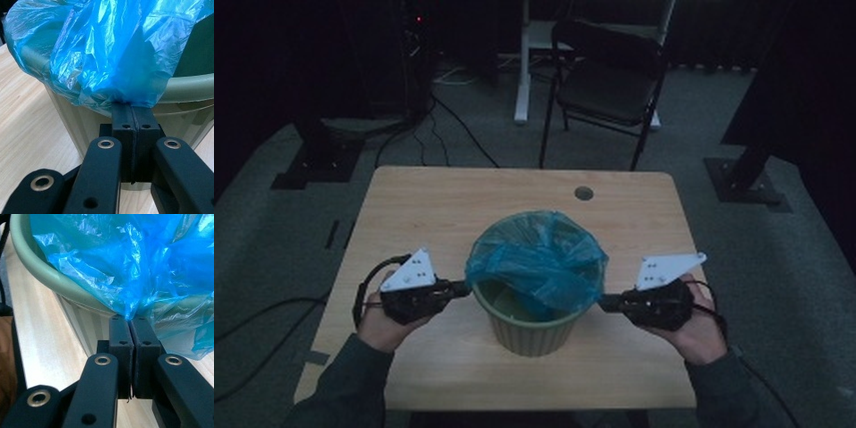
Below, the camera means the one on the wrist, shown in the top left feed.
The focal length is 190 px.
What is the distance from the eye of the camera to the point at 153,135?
7.8 centimetres

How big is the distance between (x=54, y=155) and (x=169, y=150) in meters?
0.250

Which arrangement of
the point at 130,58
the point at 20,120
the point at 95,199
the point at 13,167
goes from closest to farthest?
the point at 95,199 → the point at 130,58 → the point at 13,167 → the point at 20,120

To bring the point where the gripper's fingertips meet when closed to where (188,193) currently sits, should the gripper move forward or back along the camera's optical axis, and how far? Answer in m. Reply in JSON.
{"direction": "back", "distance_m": 0.063}

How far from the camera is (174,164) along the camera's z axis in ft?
0.201

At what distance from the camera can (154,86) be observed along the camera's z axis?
94 millimetres

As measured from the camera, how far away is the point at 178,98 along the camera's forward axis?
0.315 ft

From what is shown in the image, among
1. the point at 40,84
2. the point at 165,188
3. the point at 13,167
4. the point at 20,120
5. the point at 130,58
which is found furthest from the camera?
the point at 40,84

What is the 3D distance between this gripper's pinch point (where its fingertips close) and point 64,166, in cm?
19.5

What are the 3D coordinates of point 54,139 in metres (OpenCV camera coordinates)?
(-0.084, 0.052, 0.310)

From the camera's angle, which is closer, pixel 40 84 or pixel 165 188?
pixel 165 188

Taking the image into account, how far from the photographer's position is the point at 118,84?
3.76 inches

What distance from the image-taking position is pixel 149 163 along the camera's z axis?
81 mm

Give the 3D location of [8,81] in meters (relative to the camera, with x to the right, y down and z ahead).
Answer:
(-0.212, -0.055, 0.418)

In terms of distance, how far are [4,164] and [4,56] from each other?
31.3 centimetres

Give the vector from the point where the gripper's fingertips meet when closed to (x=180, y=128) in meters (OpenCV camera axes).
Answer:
(0.045, 0.009, 0.034)

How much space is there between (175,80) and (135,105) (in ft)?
0.076

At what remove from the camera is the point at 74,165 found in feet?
0.911

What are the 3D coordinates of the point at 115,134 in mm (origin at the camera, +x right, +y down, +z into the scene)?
(3, 11, 78)

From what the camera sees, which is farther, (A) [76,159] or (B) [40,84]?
(B) [40,84]

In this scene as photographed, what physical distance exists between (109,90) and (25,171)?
23.6 cm

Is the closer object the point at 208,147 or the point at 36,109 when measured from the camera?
the point at 208,147

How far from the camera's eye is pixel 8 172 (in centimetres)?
27.6

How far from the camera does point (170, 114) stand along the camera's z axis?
0.124 m

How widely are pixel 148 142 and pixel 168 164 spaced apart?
0.017 m

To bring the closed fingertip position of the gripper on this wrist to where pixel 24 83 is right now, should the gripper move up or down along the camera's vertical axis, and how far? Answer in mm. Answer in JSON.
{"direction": "up", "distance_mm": 57}

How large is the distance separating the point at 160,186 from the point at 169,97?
4.2 centimetres
